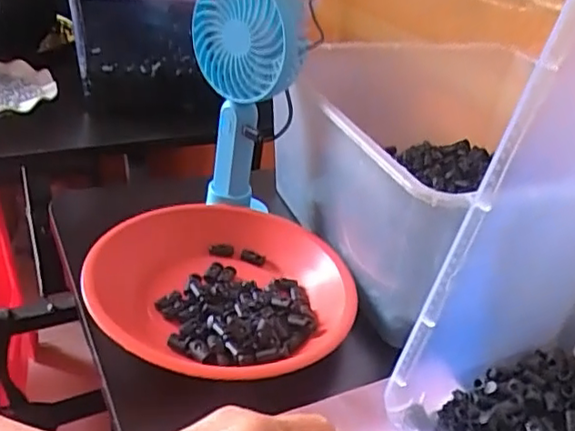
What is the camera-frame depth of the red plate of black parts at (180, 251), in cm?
46.1
